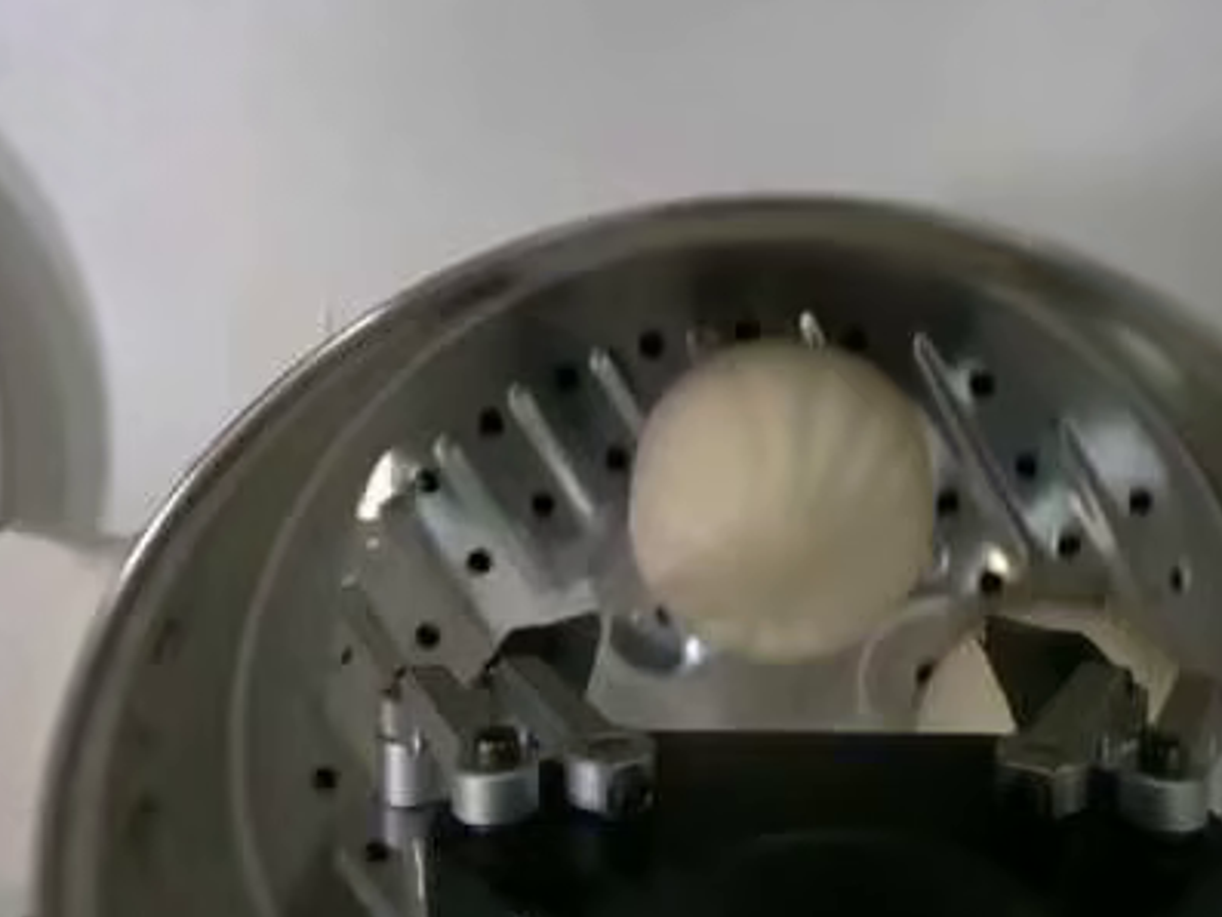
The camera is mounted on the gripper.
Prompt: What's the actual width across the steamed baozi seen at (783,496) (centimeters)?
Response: 7

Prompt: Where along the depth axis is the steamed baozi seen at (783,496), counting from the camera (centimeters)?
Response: 22

